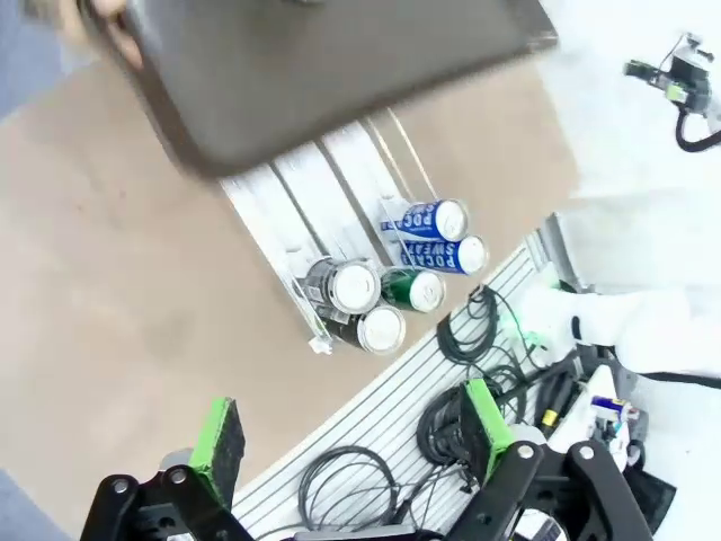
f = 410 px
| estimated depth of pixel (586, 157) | 170.9 cm |
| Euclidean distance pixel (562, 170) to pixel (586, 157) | 117.1 cm |
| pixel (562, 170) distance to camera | 79.9 cm |
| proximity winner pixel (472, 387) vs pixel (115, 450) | pixel (472, 387) |
